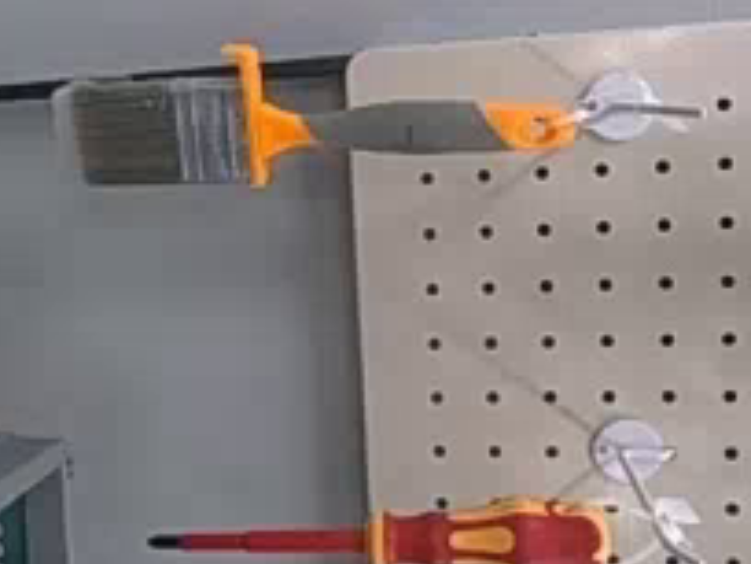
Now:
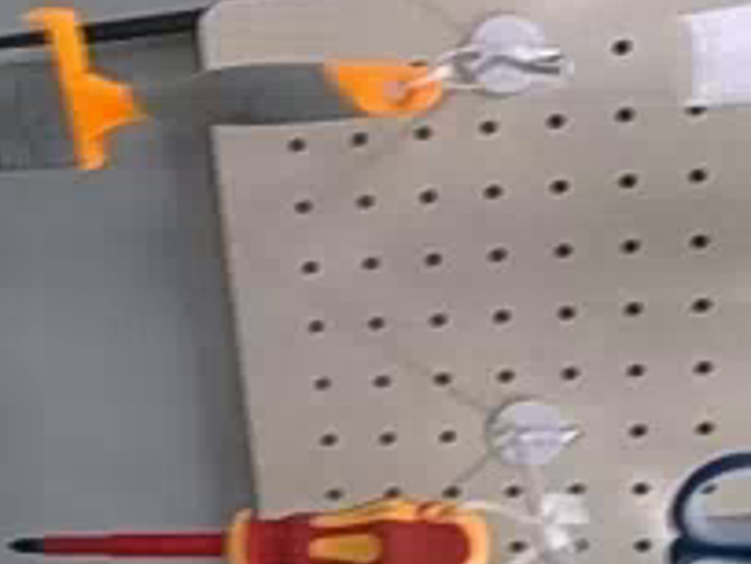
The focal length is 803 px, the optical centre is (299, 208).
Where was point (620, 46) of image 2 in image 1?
[721, 102]
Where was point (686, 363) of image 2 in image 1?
out of view
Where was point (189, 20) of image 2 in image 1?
[337, 64]
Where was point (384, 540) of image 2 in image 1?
[518, 532]
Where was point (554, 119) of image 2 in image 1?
[661, 165]
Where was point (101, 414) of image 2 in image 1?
[217, 422]
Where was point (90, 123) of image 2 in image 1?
[263, 146]
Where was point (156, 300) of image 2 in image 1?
[279, 317]
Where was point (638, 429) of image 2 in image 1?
[731, 451]
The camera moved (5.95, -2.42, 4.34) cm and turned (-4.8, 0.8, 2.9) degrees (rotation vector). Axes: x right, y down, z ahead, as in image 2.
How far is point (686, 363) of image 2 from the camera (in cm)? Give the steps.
In image 1: out of view, so can't triangulate
Estimated depth: about 35.7 cm
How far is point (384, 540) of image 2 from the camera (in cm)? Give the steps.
In image 1: (518, 532)
Lens distortion: small
Corrected for the turn = (518, 532) rotated by (4.8, -0.8, -2.9) degrees = (514, 444)
Shift in x = 514 - 384 = 130 px
Pixels from centre = 514 - 299 = 215 px
Depth = (focal length * move right - pixels from centre * move ahead) / shift = (803 * 5.95 - 215 * 4.34) / 130 = (4777.85 - 933.1) / 130 = 3844.75 / 130 = 29.6 cm
